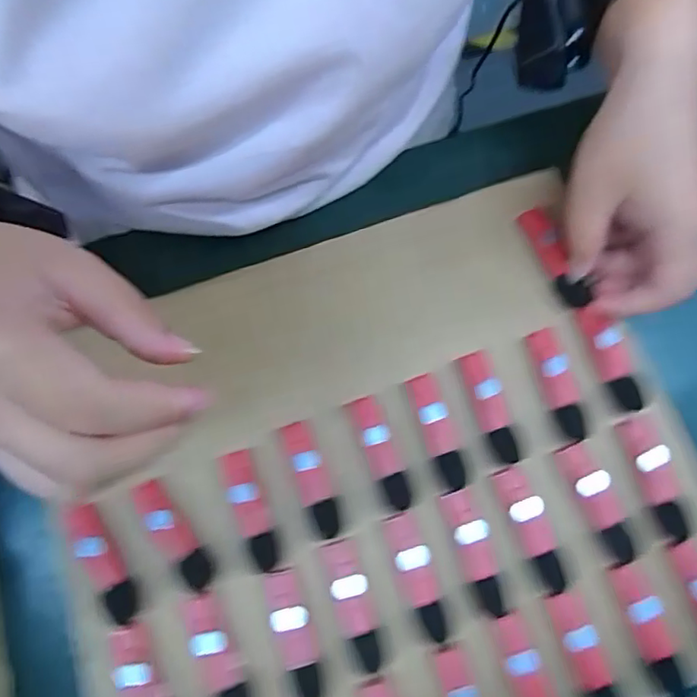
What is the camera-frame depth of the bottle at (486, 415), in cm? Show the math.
Opposite edges: (471, 353), (511, 464)
True size across the view: about 6.7 cm
Apparent size = sqrt((511 - 471)^2 + (464 - 353)^2) = 118 px
Focal length: about 560 px
Depth = focal length * true size / apparent size = 560 * 6.7 / 118 = 31.8 cm
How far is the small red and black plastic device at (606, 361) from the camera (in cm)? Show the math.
Opposite edges: (587, 309), (624, 413)
True size across the view: about 6.4 cm
Apparent size = sqrt((624 - 587)^2 + (413 - 309)^2) = 110 px
Depth = focal length * true size / apparent size = 560 * 6.4 / 110 = 32.6 cm
